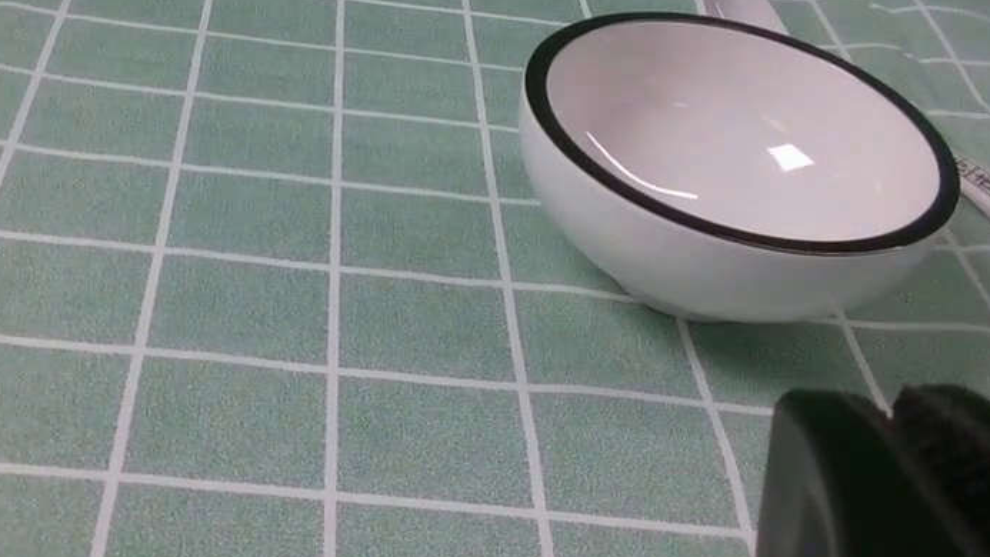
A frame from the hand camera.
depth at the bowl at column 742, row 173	37.4 centimeters
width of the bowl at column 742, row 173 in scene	10.8 centimeters
